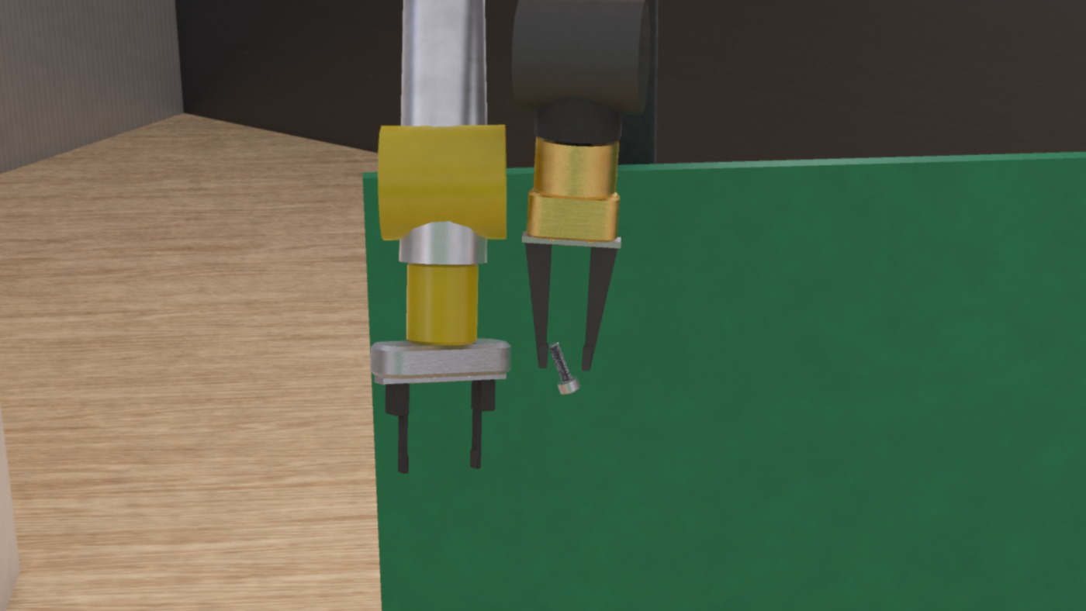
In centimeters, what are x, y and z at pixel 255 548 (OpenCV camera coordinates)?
(-58.4, 49.4, 403.1)

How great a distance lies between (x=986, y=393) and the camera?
213.3 cm

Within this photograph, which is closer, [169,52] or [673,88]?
[673,88]

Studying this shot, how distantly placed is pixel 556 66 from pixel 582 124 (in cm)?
5.6

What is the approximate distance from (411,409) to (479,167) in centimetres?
45.7

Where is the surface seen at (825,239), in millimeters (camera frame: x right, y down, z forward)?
(293, -68, 2056)

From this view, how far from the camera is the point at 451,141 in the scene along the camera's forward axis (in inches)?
67.70

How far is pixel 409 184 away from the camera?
1707 mm

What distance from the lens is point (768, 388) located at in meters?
2.11

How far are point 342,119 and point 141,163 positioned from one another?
26.43 inches

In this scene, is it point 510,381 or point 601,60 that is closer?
point 601,60

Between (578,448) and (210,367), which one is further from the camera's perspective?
(210,367)

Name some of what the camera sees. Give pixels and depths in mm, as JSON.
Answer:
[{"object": "bolt", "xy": [567, 380], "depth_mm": 1766}]

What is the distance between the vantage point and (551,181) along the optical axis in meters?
1.70

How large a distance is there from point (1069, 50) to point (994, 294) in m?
3.18

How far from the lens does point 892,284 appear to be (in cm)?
207.9

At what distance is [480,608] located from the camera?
218.8cm

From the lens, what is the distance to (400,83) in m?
6.39
